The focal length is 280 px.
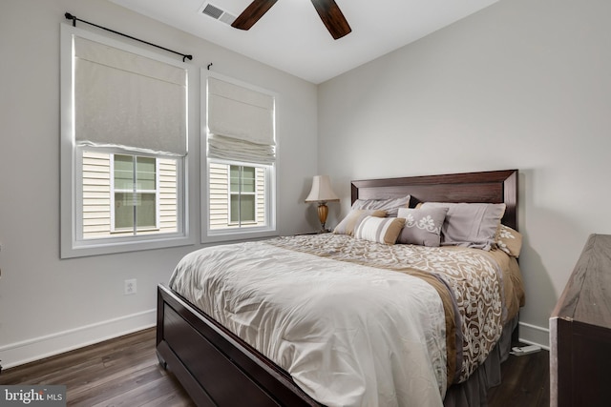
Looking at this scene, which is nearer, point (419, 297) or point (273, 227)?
point (419, 297)

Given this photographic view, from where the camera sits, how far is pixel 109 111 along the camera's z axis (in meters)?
2.33

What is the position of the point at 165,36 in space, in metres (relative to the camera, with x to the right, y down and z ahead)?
(-1.33, -1.59, 2.66)

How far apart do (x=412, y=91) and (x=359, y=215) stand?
57.1 inches

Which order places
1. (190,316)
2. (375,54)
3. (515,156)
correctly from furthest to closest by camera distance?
(375,54)
(515,156)
(190,316)

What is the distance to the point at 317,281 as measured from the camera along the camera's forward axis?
1182mm

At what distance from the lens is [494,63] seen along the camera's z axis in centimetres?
238

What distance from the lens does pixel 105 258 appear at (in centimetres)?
234

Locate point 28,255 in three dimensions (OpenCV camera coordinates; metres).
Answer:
(-2.01, 0.38, 2.02)

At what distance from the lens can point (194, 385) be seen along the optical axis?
1470mm

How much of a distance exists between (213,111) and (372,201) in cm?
197

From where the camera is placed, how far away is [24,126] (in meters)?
2.00

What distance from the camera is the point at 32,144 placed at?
80.2 inches

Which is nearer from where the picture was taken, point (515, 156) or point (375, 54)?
point (515, 156)

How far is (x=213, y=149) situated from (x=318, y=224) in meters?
1.84

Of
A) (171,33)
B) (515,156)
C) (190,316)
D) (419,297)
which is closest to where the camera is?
(419,297)

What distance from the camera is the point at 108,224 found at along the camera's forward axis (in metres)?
2.44

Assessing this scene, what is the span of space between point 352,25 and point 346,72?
1.00 metres

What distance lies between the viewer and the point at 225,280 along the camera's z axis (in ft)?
4.55

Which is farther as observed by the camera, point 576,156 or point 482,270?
point 576,156

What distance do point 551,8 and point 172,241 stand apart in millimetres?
3694

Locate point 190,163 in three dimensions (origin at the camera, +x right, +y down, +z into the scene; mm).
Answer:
(-1161, -405, 2818)

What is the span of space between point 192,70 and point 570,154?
332cm
